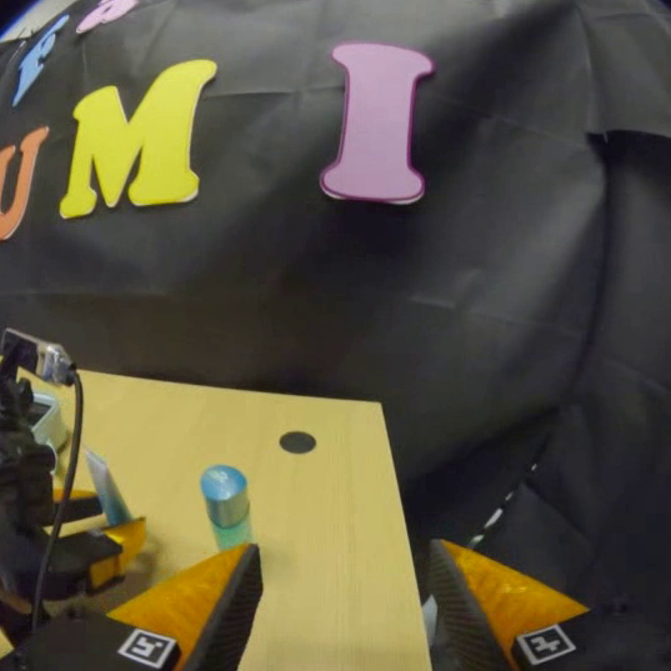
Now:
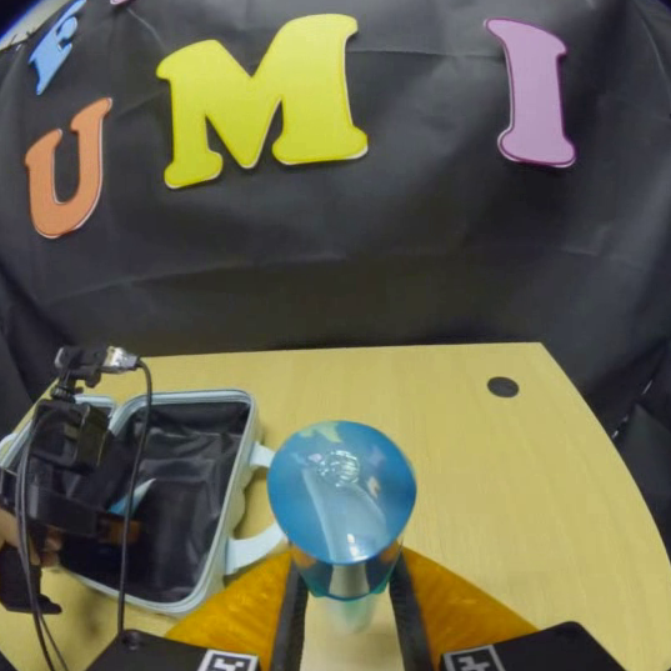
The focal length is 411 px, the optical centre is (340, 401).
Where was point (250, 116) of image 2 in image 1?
[119, 159]
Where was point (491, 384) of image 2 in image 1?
[286, 437]
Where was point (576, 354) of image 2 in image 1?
[421, 418]
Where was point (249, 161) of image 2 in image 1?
[112, 201]
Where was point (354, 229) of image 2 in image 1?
[178, 272]
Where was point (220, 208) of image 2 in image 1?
[89, 239]
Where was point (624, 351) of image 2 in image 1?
[487, 419]
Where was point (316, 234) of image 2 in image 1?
[147, 275]
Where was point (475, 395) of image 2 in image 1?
[267, 446]
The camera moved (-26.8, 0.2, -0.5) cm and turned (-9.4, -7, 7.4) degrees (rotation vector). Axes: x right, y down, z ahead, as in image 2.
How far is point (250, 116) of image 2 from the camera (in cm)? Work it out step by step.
In image 1: (119, 159)
Lens distortion: too large to triangulate
Estimated depth ≈ 51.7 cm
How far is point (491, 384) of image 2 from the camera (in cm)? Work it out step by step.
In image 1: (286, 437)
Lens distortion: too large to triangulate
Estimated depth ≈ 66.1 cm
